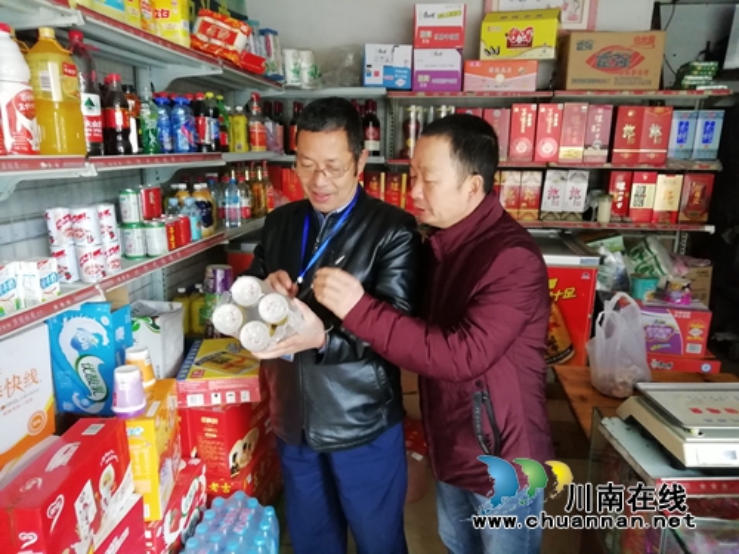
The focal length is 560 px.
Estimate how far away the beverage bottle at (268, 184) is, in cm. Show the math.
Edge pixels: (265, 162), (269, 212)
Real size: about 27.5 cm
Size in pixels = sqrt((269 - 265)^2 + (212 - 162)^2) = 50 px
Distance from the camera = focal length * real size / size in pixels = 560 * 27.5 / 50 = 308.0 cm
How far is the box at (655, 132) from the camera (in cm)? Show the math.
Edge pixels: (659, 106), (651, 165)
Real size: about 32.0 cm
Size in pixels = sqrt((659 - 651)^2 + (165 - 106)^2) = 60 px
Distance from the camera = focal length * real size / size in pixels = 560 * 32.0 / 60 = 298.7 cm
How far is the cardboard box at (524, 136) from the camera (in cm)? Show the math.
Edge pixels: (524, 102), (520, 162)
Real size: about 33.2 cm
Size in pixels = sqrt((524 - 520)^2 + (162 - 102)^2) = 60 px
Distance from the camera = focal length * real size / size in pixels = 560 * 33.2 / 60 = 309.9 cm
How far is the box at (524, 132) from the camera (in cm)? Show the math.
Edge pixels: (524, 103), (520, 162)
Real size: about 33.1 cm
Size in pixels = sqrt((524 - 520)^2 + (162 - 103)^2) = 59 px
Distance from the camera = focal length * real size / size in pixels = 560 * 33.1 / 59 = 314.2 cm
